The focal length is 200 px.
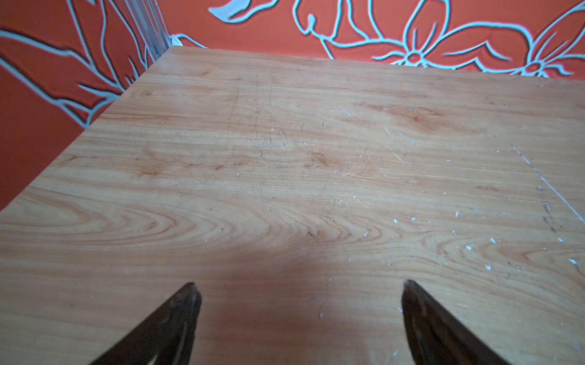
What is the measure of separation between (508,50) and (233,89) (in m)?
0.512

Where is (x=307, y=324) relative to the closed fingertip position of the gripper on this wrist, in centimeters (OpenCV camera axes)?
(0.8, 4.9, 5.2)

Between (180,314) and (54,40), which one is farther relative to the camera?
(54,40)

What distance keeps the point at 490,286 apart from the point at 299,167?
0.628ft

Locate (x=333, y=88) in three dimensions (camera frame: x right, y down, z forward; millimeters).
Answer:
(59, -132, 332)

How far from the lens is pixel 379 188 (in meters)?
0.219

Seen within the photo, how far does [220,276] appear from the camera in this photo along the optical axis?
0.162 meters

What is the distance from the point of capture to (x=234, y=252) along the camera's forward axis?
174 mm

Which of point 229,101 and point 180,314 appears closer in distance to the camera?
point 180,314

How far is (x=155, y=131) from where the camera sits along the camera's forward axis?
0.843 ft

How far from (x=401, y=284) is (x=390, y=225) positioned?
0.158 ft

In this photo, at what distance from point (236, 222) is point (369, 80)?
308 millimetres

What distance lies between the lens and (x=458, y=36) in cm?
37.8

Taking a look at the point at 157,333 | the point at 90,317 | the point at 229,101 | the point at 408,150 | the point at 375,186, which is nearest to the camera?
the point at 157,333

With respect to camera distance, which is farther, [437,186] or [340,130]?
[340,130]

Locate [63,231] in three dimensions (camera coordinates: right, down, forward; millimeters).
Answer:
(-204, 45, 179)

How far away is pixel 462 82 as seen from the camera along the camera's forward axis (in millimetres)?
358

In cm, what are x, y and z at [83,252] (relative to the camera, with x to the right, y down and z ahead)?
(-17.6, 5.9, 16.9)

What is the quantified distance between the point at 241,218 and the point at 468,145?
11.41 inches

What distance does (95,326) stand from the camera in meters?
0.141

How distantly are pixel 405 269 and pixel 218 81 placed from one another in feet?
1.128

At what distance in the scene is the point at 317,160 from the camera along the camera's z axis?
0.785ft

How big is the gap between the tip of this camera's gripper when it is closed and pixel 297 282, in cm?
7.3

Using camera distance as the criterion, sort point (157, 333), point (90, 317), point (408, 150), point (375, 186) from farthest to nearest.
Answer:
point (408, 150) > point (375, 186) > point (90, 317) > point (157, 333)

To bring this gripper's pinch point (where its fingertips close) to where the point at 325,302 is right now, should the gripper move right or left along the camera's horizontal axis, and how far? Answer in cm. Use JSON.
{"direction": "right", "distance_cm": 2.2}

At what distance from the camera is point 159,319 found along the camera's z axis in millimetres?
72

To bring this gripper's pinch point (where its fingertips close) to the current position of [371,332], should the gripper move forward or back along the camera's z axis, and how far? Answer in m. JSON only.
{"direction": "forward", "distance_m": 0.051}
